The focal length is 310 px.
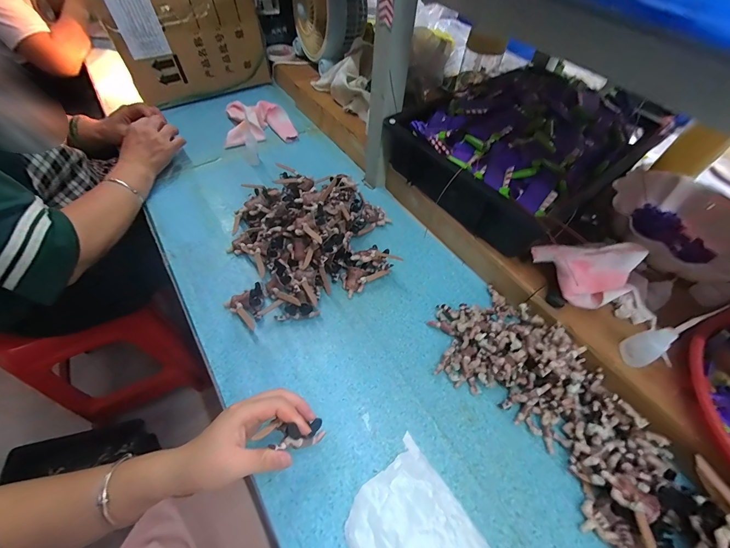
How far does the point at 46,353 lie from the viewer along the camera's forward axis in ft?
2.273

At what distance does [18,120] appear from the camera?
0.485 m

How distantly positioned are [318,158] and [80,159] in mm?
437

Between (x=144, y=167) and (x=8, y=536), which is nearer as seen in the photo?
(x=8, y=536)

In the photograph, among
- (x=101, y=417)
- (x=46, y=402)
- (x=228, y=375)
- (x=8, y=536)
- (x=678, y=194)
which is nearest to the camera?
(x=8, y=536)

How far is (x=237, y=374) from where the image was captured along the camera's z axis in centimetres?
41.5

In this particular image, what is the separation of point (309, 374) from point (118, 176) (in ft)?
1.575

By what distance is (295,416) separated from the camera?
32.2 centimetres

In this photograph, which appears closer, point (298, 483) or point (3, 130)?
point (298, 483)

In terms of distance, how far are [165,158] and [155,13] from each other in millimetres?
316

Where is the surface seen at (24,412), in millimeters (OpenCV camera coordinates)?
(-1151, 469, 1060)

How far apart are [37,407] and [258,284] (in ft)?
3.999

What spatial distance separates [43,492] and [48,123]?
0.587 m

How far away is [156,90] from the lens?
2.384 feet

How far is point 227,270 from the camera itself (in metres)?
0.514

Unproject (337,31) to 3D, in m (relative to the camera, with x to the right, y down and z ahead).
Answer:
(-0.061, -0.549, 0.710)

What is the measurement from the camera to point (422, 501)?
0.349 meters

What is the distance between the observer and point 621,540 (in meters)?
0.323

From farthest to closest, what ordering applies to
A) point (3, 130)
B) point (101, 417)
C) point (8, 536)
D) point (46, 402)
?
point (46, 402)
point (101, 417)
point (3, 130)
point (8, 536)

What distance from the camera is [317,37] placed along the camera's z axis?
2.459ft

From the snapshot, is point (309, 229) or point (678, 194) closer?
point (309, 229)

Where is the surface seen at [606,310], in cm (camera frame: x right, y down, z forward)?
(33.2, 5.0, 43.1)

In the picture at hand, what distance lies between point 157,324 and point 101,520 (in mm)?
584
